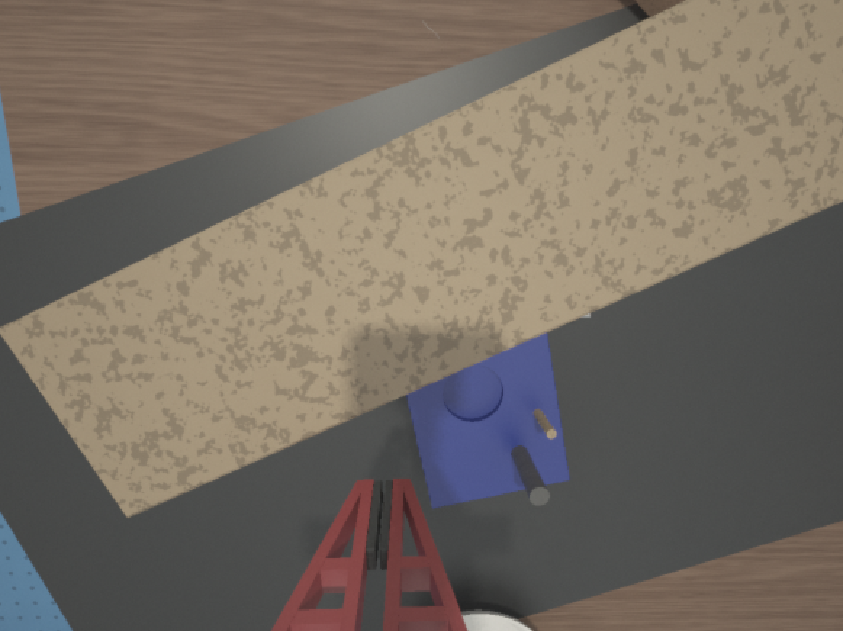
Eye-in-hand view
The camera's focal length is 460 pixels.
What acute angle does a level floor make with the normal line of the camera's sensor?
approximately 78 deg

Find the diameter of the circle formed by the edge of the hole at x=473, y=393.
approximately 3.1 cm

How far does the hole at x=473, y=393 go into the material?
approximately 0.4 cm

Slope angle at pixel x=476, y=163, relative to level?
approximately 0 deg

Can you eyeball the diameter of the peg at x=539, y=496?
approximately 0.9 cm

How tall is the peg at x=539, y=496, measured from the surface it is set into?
approximately 3.8 cm

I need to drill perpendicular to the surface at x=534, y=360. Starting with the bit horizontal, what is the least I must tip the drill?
approximately 90 deg

